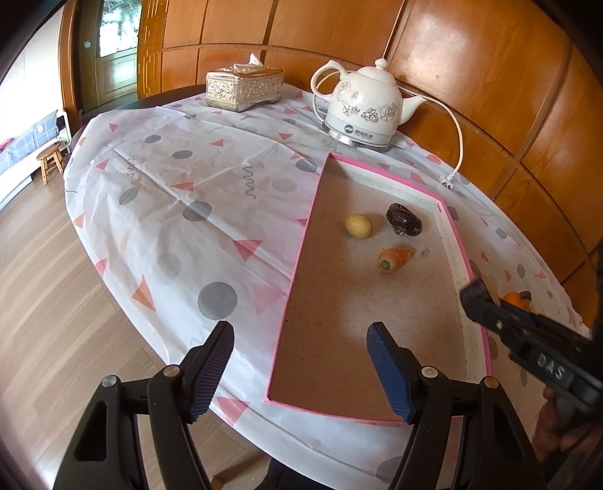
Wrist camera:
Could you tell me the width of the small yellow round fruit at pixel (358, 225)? 2.6 cm
